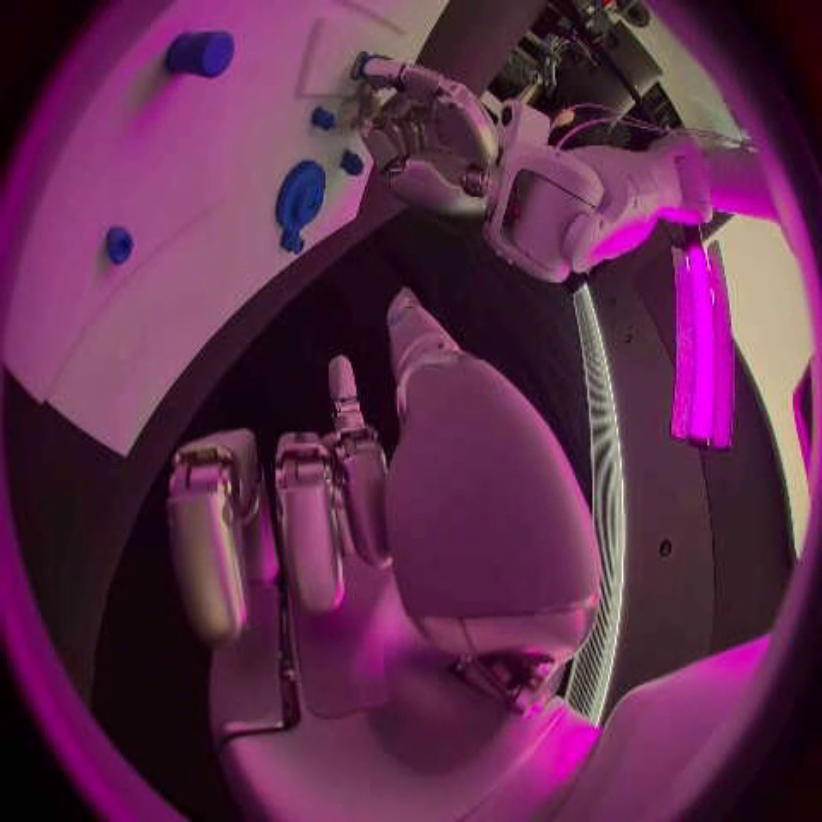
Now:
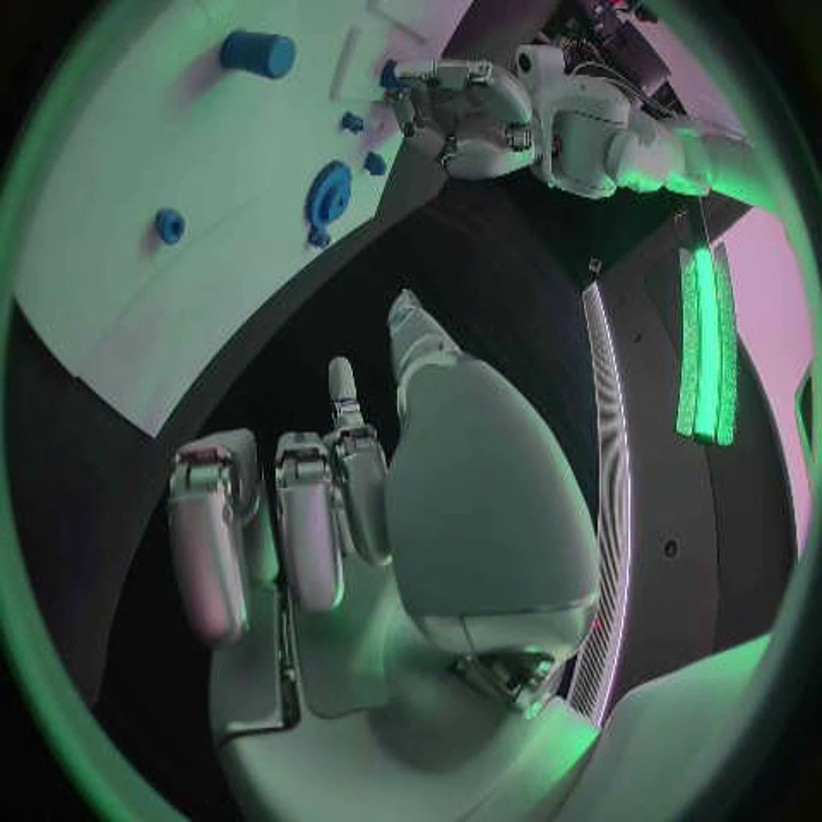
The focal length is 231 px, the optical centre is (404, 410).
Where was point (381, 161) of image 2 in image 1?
[358, 160]
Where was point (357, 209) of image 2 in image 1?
[333, 211]
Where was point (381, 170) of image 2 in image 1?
[358, 169]
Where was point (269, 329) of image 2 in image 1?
[246, 337]
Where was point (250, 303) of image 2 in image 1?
[222, 312]
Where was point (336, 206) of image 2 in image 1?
[308, 208]
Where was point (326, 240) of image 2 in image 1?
[300, 244]
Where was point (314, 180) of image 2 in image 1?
[283, 182]
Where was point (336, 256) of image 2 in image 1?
[316, 259]
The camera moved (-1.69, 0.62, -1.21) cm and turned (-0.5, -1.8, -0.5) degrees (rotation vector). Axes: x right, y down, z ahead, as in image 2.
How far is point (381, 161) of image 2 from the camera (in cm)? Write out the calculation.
In image 1: (358, 160)
Lens distortion: too large to triangulate
Depth ≈ 20.4 cm
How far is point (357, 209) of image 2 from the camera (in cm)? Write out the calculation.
In image 1: (333, 211)
Lens distortion: too large to triangulate
Depth ≈ 27.2 cm
